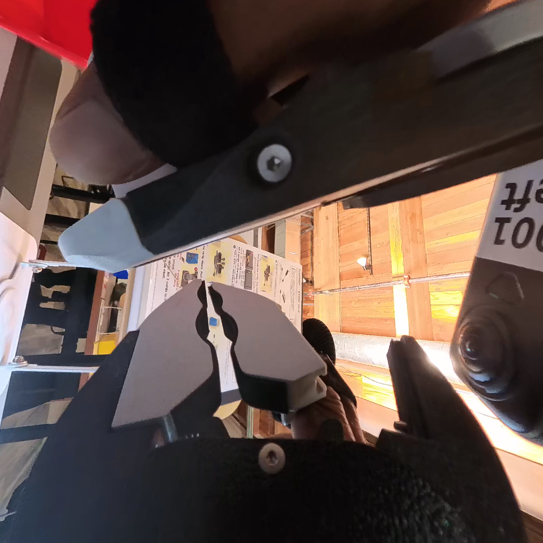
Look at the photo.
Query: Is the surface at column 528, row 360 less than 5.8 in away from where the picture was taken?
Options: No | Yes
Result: Yes
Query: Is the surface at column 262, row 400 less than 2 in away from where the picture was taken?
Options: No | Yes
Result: No
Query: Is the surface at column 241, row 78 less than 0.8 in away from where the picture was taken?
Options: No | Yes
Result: No
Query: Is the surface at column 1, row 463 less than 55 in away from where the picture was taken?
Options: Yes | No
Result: No
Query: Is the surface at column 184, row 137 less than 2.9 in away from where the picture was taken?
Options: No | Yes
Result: Yes
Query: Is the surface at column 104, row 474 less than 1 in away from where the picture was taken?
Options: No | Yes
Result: No
